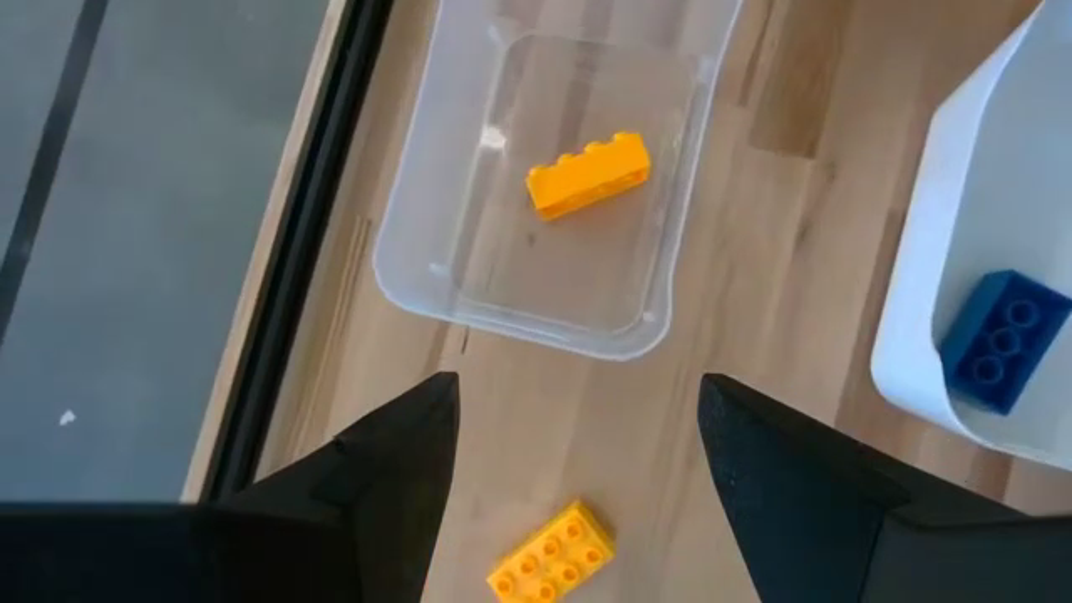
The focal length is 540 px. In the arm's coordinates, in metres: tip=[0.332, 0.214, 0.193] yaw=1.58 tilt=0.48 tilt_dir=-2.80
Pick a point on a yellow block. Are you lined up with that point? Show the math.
Yellow block: at (550, 555)
Where the gripper would land: (620, 377)
Gap right in the picture ~ -0.038 m
Gap up in the picture ~ -0.095 m
Picture right, in the arm's axes = (cos(yaw), sin(yaw)) = (cos(1.58), sin(1.58)) = (-0.009, 1.000)
Picture up, in the arm's axes = (-sin(yaw), cos(yaw)) = (-1.000, -0.009)
Move = gap right * picture right + gap up * picture up = -0.038 * (-0.009, 1.000) + (-0.095) * (-1.000, -0.009) = (0.095, -0.037) m
Goal = tip + move = (0.332, 0.214) + (0.095, -0.037) = (0.427, 0.177) m
Length of the move = sqrt(0.095**2 + (-0.037)**2) = 0.102 m
Lined up (within 0.02 m)? 0.102 >= 0.02, so no
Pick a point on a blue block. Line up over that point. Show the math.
Blue block: at (1005, 335)
Where the gripper would land: (620, 377)
Gap right in the picture ~ 0.189 m
Gap up in the picture ~ 0.020 m
Picture right, in the arm's axes = (cos(yaw), sin(yaw)) = (cos(1.58), sin(1.58)) = (-0.009, 1.000)
Picture up, in the arm's axes = (-sin(yaw), cos(yaw)) = (-1.000, -0.009)
Move = gap right * picture right + gap up * picture up = 0.189 * (-0.009, 1.000) + 0.020 * (-1.000, -0.009) = (-0.022, 0.189) m
Goal = tip + move = (0.332, 0.214) + (-0.022, 0.189) = (0.310, 0.403) m
Length of the move = sqrt((-0.022)**2 + 0.189**2) = 0.190 m
Lined up already (within 0.02 m)? 0.190 >= 0.02, so no
